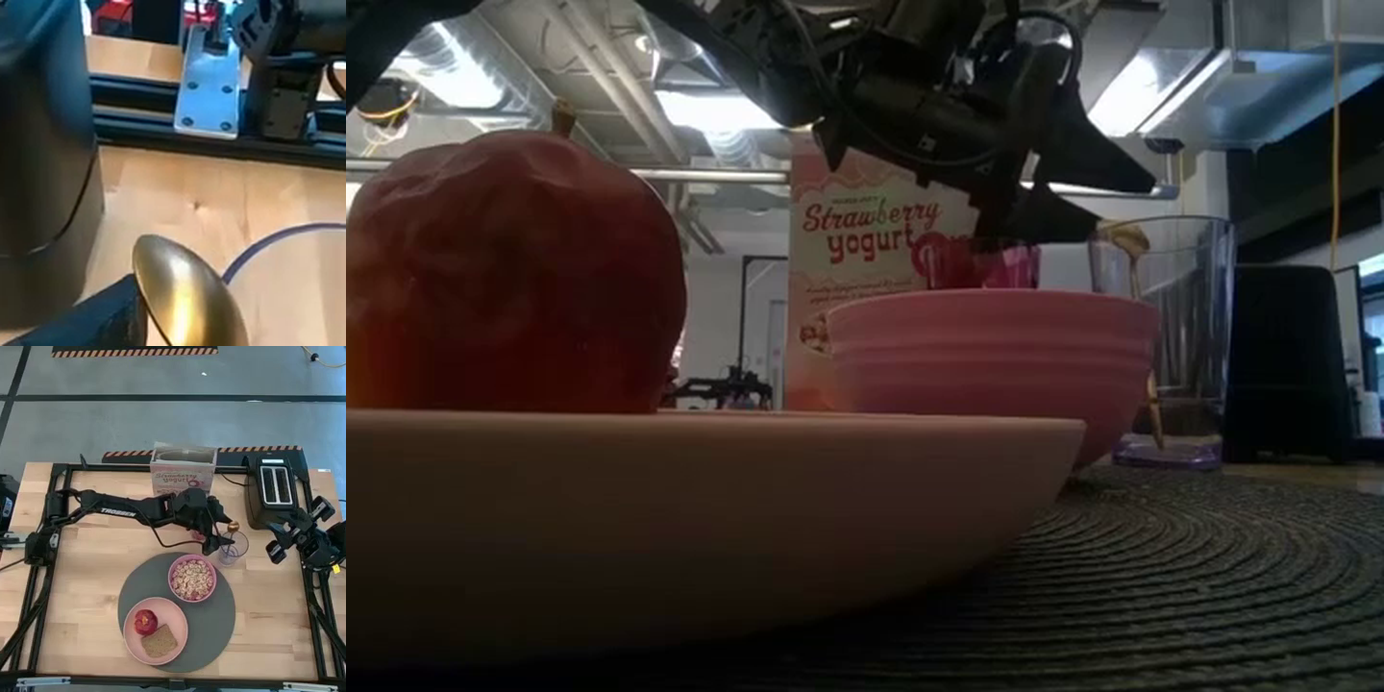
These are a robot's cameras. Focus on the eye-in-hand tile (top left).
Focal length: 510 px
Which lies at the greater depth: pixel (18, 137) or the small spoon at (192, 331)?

pixel (18, 137)

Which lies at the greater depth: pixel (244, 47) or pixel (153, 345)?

pixel (244, 47)

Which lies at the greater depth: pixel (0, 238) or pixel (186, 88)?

pixel (186, 88)

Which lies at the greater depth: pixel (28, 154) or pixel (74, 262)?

pixel (74, 262)

